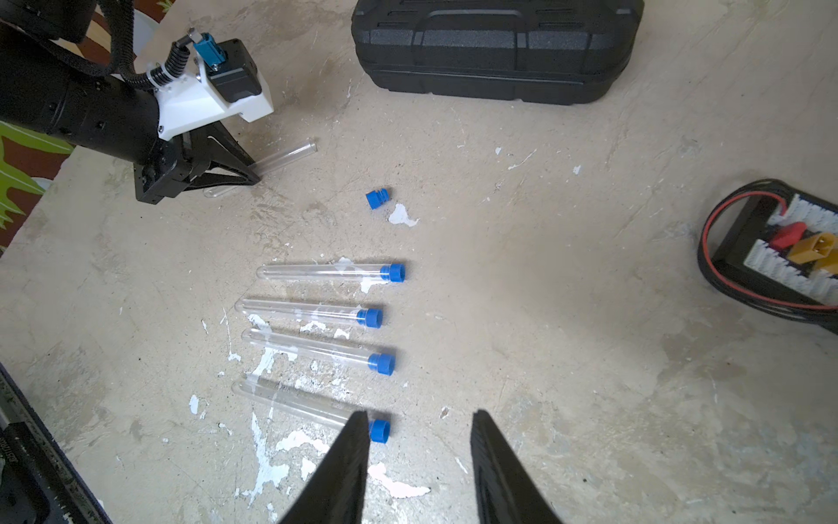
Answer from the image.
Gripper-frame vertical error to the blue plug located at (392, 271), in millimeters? Move 38 mm down.
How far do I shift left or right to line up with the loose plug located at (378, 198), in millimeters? It comes to 41 mm left.
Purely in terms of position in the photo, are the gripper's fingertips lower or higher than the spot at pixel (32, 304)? In the photo, the gripper's fingertips appear lower than the spot at pixel (32, 304).
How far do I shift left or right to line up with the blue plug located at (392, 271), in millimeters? It comes to 24 mm left.
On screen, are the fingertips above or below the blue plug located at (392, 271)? In the picture, the fingertips are below the blue plug located at (392, 271).
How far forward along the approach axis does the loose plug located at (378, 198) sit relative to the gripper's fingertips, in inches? Roughly 8.7 in ahead of the tips.
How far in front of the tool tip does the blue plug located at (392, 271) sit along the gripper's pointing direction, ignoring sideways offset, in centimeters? 17.0 cm ahead.
